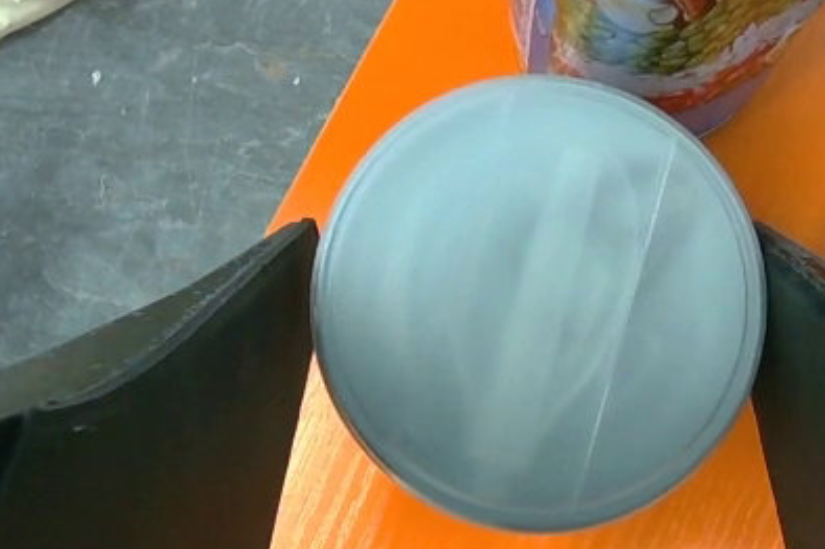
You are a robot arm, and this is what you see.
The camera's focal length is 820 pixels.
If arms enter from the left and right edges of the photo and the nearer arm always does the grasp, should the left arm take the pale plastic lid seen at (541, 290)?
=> no
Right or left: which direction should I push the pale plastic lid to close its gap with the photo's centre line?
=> left
